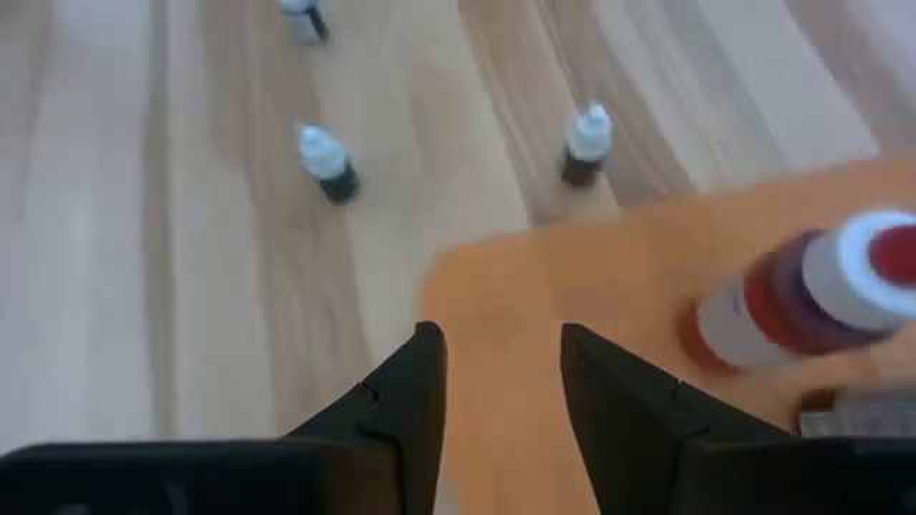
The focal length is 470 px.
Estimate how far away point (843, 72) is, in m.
0.241
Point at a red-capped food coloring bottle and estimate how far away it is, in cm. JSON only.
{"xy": [822, 299], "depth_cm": 12.0}
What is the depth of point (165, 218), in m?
0.240
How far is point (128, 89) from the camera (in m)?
0.271
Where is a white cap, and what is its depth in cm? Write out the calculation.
Pixel: (590, 133)
Edge pixels: (567, 132), (611, 132)
Apparent size = 611 − 567 = 44 px
True size ≈ 1.8 cm
Distance from the camera = focal length × true size ÷ apparent size = 470 × 1.8 ÷ 44 = 19.2 cm
